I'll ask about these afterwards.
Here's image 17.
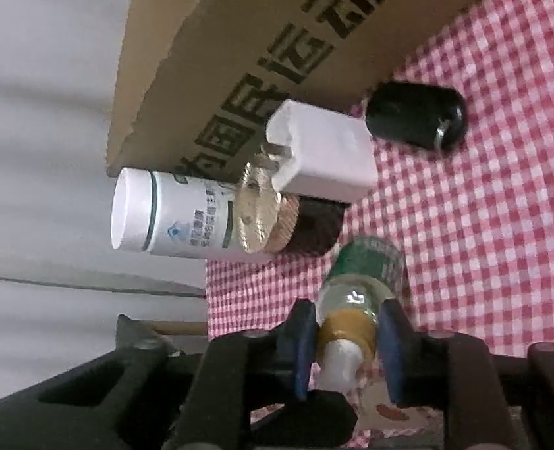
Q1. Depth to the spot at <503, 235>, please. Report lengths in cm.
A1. 17.6

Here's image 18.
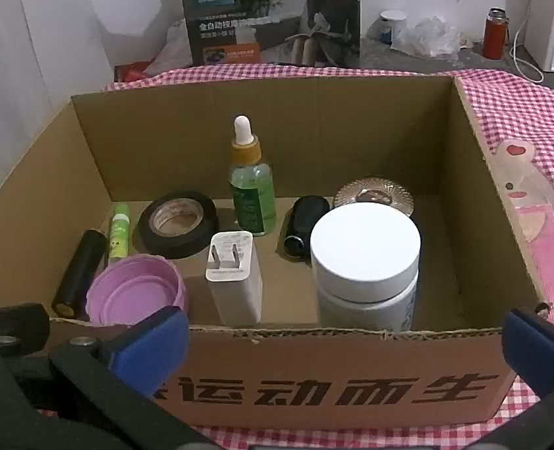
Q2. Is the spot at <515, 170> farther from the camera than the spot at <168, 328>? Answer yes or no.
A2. yes

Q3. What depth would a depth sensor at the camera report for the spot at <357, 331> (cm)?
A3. 18.2

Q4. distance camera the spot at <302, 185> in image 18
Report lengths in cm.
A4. 40.9

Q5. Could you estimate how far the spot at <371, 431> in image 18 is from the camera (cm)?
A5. 25.9

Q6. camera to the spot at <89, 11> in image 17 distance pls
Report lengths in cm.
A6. 127.3

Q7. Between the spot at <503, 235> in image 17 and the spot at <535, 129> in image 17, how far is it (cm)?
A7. 4.3

